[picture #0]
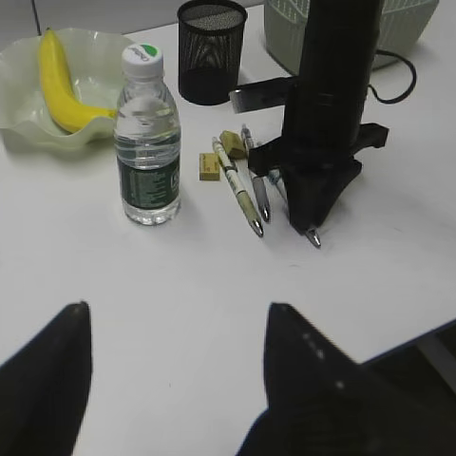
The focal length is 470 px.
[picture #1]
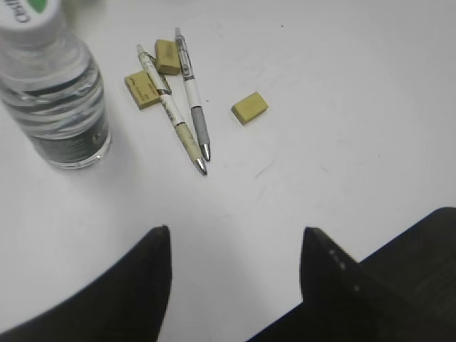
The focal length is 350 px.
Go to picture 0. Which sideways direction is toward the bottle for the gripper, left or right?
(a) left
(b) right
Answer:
(a)
